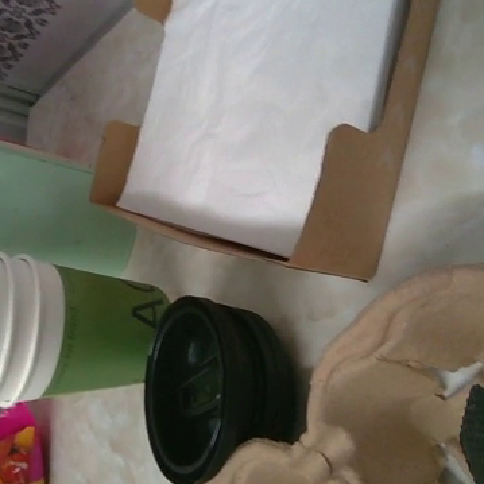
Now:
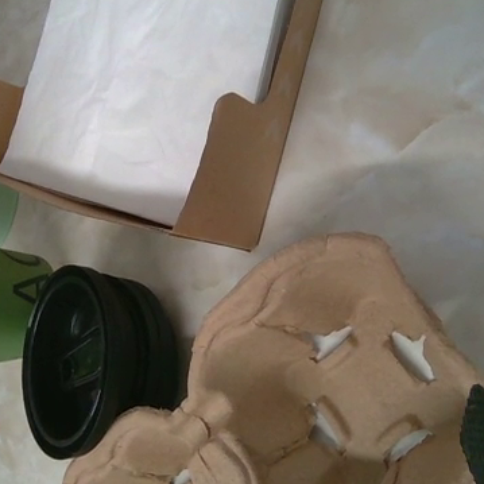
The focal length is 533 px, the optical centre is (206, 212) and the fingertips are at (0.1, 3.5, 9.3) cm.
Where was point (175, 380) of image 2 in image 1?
[294, 413]
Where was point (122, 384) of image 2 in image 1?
[240, 414]
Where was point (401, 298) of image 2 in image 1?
out of view
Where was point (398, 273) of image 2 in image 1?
out of view
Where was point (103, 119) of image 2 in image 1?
[215, 153]
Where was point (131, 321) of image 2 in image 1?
[247, 351]
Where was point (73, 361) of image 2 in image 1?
[192, 389]
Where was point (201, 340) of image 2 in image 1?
[320, 373]
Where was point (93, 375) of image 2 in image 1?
[212, 403]
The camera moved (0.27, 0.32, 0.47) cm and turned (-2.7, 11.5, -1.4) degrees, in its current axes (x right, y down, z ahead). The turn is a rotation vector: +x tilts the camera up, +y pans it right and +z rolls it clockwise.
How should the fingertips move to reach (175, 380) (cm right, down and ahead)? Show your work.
In image 1: (294, 413)
Lens distortion: small
Corrected for the turn = (294, 413) rotated by (2.7, -11.5, 1.4) degrees = (181, 383)
Shift in x = 181 − 175 = 6 px, too small to triangulate
Estimated depth ≈ 26.5 cm
Right of the camera = (x − centre x) × depth / focal length = (175 − 206) × 26.5 / 533 = -1.5 cm
Down from the camera = (y − centre y) × depth / focal length = (380 − 212) × 26.5 / 533 = 8.4 cm
Offset = (right, down, depth) − fingertips = (-1.5, 8.4, 26.5) − (0.1, 3.5, 9.3) = (-1.6, 4.9, 17.2) cm
If I closed now, would that point be between the fingertips? no
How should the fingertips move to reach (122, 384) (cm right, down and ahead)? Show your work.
In image 1: (240, 414)
Lens distortion: small
Corrected for the turn = (240, 414) rotated by (2.7, -11.5, 1.4) degrees = (128, 387)
Shift in x = 128 − 122 = 6 px, too small to triangulate
Estimated depth ≈ 23.3 cm
Right of the camera = (x − centre x) × depth / focal length = (122 − 206) × 23.3 / 533 = -3.7 cm
Down from the camera = (y − centre y) × depth / focal length = (384 − 212) × 23.3 / 533 = 7.5 cm
Offset = (right, down, depth) − fingertips = (-3.7, 7.5, 23.3) − (0.1, 3.5, 9.3) = (-3.8, 4.0, 14.0) cm
If I closed now, would that point be between the fingertips? no
